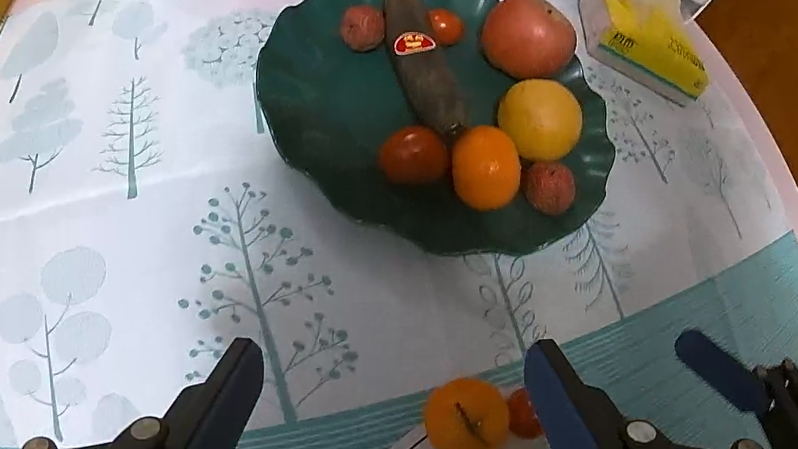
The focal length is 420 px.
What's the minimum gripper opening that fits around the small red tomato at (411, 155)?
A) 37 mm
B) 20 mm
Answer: A
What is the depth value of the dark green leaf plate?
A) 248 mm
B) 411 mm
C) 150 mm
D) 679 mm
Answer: A
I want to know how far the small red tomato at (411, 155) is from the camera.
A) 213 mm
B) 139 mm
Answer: A
